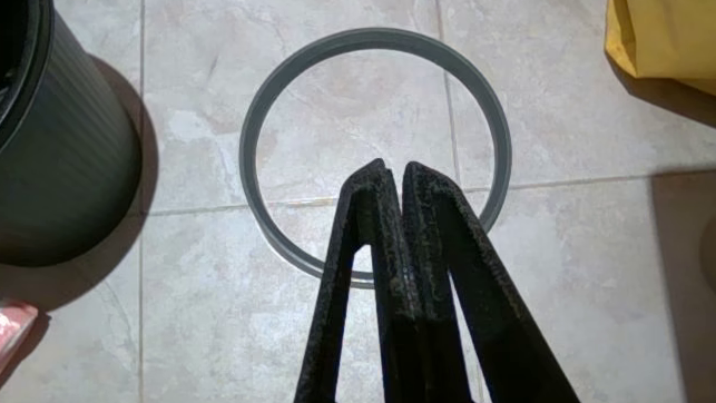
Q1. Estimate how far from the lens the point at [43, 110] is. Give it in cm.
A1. 47.0 cm.

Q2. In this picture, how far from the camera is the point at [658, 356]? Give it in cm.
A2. 64.2 cm.

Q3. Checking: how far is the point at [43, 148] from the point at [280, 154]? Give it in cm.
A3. 25.1 cm.

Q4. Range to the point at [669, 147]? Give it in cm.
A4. 68.6 cm.

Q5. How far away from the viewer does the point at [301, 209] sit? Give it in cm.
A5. 68.5 cm.

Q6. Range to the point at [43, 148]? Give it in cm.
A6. 49.1 cm.

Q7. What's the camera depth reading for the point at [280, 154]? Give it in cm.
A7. 69.9 cm.

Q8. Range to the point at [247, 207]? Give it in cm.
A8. 68.7 cm.

